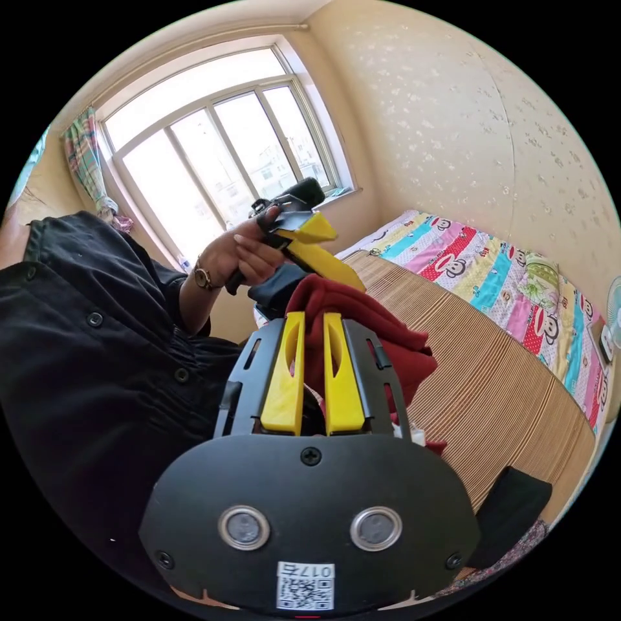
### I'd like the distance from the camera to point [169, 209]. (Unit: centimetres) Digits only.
113.0

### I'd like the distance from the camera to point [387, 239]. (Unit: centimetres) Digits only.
123.2

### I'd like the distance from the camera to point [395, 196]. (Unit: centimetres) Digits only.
143.7

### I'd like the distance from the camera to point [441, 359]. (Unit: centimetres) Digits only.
57.6

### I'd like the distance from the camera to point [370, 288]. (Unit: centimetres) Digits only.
95.7

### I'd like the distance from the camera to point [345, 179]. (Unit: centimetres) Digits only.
148.0

